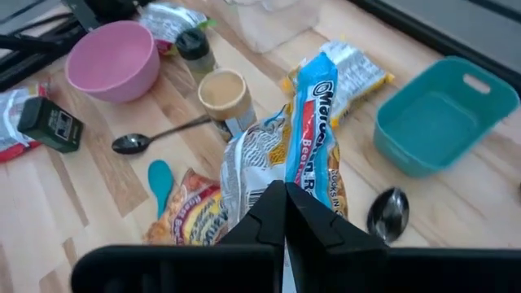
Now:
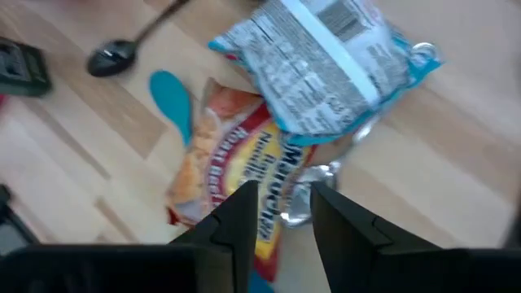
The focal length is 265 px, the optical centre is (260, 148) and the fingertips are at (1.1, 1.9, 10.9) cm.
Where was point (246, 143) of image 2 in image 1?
[199, 205]
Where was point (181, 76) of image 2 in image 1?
[172, 166]
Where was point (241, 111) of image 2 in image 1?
[201, 187]
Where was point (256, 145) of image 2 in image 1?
[205, 206]
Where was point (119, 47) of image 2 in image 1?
[140, 139]
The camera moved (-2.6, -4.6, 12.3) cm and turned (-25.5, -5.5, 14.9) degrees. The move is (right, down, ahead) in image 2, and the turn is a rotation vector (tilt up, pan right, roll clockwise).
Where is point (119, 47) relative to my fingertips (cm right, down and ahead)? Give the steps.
Same point in image 1: (140, 139)
Lens distortion: small
With the camera's turn undone = (140, 139) rotated by (25.5, 5.5, -14.9) degrees = (146, 47)
Disparity in x = 146 - 119 = 27 px
Pixels from centre = 146 - 260 = -114 px
Depth = (focal length * move right - pixels from centre * move ahead) / disparity = (265 * (-2.6) - (-114) * 12.3) / 27 = (-689 - (-1402.2)) / 27 = 713.2 / 27 = 26.4 cm
Right of the camera: about -14.3 cm
Down from the camera: about -10.1 cm
Offset = (right, down, depth) - fingertips = (-14.3, -10.1, 26.4) - (1.1, 1.9, 10.9) = (-15.4, -12.0, 15.5) cm
If I closed now, would that point be between the fingertips? no
